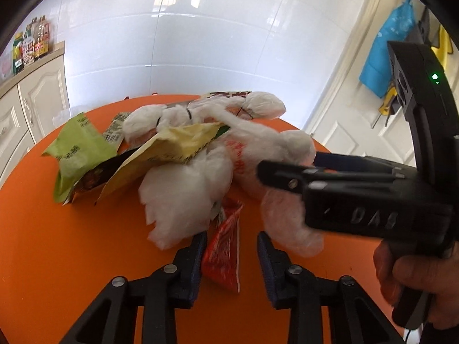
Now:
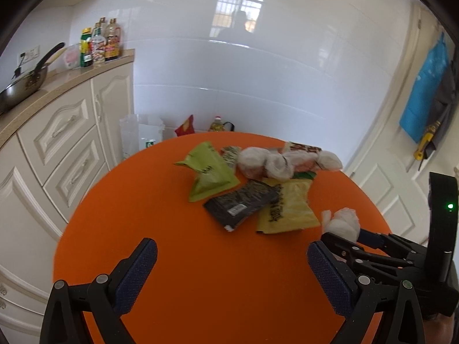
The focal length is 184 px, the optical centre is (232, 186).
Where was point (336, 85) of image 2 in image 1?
[288, 45]
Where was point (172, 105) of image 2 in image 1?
[109, 90]
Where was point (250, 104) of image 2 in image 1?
[193, 74]
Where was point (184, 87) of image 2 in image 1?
[119, 68]
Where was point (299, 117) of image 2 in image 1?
[249, 82]
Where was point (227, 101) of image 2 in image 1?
[167, 74]
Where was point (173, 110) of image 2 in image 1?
[110, 95]
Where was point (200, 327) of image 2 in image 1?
out of view
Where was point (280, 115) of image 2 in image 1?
[228, 82]
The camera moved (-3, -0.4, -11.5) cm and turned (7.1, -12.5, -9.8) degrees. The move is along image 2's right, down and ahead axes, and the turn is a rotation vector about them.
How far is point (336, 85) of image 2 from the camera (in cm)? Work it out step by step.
Match in image 1: (288, 45)
Lens distortion: too large to triangulate
Depth ≈ 92.5 cm
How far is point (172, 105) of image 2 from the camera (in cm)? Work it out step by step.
Match in image 1: (109, 90)
Lens distortion: too large to triangulate
Depth ≈ 104.8 cm
